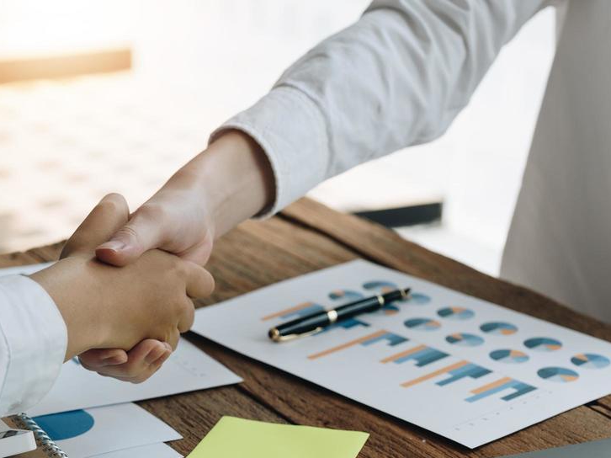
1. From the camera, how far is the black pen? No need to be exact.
1.3 meters.
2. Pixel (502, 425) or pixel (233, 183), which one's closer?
Pixel (502, 425).
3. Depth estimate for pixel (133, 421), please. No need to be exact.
1.1 meters.
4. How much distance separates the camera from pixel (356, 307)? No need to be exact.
1.3 meters.
